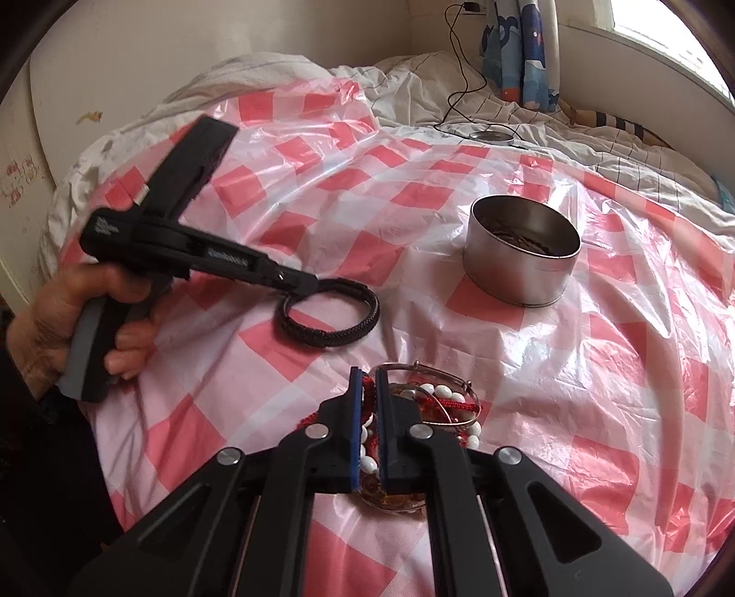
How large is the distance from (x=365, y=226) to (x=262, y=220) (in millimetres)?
138

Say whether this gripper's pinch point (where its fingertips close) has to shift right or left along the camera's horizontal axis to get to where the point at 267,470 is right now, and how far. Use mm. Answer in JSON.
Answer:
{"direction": "left", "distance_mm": 28}

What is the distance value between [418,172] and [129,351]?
376 millimetres

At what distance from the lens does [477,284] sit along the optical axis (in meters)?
0.217

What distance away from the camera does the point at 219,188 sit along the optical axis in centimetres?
27.0

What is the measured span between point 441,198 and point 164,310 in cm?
28.4

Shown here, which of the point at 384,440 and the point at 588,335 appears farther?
the point at 588,335

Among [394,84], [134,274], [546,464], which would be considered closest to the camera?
[546,464]

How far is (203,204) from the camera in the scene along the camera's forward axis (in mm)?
263

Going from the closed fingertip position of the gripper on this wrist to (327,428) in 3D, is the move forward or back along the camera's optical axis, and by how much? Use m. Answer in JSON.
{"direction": "back", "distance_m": 0.056}

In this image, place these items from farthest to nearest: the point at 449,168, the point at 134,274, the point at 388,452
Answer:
the point at 449,168 > the point at 134,274 > the point at 388,452

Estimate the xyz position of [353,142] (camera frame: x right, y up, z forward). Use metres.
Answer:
(-0.027, 0.284, 0.425)

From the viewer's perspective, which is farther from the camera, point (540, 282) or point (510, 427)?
point (540, 282)

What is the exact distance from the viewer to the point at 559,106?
561 mm

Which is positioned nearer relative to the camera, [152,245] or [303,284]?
[152,245]

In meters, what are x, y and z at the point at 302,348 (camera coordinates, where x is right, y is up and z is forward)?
(-0.045, -0.027, 0.187)

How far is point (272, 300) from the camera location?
0.218m

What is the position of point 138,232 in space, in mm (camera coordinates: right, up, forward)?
(-124, 41, 110)

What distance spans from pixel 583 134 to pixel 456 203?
2.133ft

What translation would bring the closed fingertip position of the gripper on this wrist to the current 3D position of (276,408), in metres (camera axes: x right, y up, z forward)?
(-0.055, -0.021, 0.021)

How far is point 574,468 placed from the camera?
0.340ft

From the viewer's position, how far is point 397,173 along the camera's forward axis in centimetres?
35.6

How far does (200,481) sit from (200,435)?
0.353ft

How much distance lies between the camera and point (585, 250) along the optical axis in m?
0.233

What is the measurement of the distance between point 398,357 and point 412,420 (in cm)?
10.1

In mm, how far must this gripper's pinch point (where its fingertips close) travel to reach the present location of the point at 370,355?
57

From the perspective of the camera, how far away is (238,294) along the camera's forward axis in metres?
0.224
